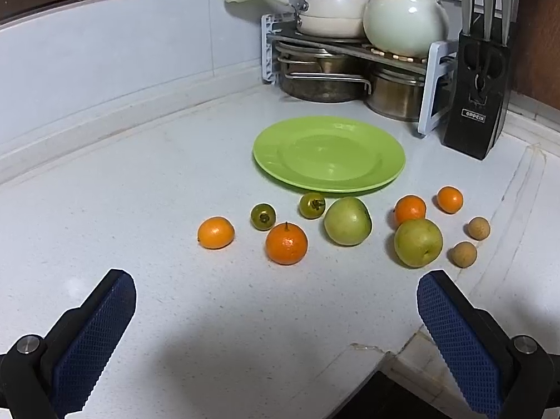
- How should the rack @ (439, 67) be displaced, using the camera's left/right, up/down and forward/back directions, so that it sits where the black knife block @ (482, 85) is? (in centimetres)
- 5.6 cm to the right, then 3.4 cm down, then 4.1 cm back
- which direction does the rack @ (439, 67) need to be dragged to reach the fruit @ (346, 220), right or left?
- left
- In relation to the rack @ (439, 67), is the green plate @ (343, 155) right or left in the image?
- left
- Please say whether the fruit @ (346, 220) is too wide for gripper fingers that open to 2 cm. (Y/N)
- Y
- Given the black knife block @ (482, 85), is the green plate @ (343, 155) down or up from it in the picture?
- down
